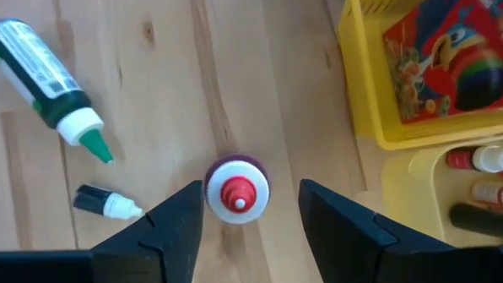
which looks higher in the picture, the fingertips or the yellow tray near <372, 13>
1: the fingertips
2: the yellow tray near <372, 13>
2
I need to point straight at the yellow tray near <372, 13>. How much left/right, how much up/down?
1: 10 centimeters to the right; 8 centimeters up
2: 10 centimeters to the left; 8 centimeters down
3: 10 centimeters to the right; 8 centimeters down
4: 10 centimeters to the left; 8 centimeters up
1
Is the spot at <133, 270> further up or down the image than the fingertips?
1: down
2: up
1
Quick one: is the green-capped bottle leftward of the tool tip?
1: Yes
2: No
1
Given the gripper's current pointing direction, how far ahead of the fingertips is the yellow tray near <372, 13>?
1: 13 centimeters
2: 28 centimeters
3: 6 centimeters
1
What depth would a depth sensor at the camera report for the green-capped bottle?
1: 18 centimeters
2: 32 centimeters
1
